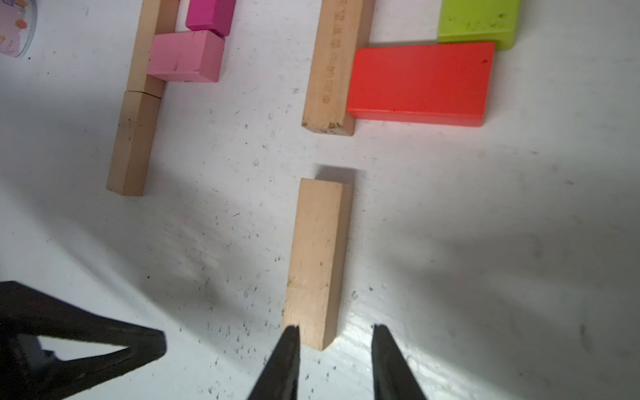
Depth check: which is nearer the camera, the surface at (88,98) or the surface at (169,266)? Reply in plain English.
The surface at (169,266), by the look of it.

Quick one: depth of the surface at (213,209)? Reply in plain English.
Somewhere near 194mm.

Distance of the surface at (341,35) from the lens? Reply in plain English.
Roughly 137mm from the viewpoint.

